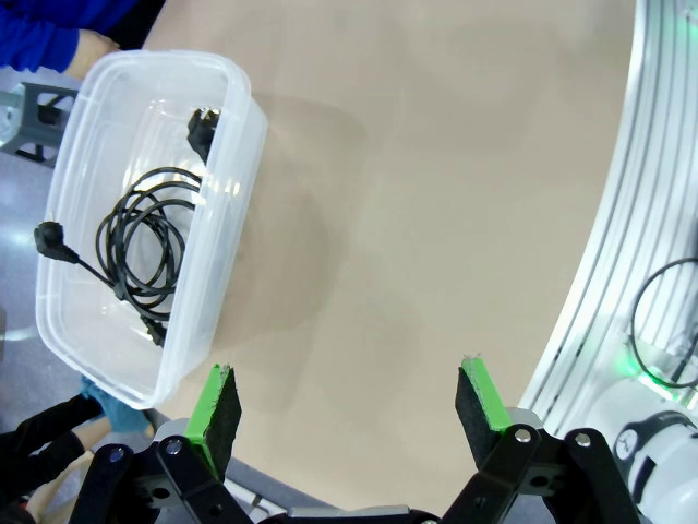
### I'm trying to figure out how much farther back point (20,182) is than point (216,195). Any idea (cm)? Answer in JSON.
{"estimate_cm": 137.0}

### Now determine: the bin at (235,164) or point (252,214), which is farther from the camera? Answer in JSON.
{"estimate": "point (252,214)"}

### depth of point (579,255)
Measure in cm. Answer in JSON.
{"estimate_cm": 34.6}

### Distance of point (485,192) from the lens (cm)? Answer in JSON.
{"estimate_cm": 36.3}

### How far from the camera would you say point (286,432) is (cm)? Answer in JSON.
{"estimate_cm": 42.1}

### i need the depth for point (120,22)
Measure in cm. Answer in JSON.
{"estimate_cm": 52.1}

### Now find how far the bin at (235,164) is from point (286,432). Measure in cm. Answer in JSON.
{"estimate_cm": 29.4}

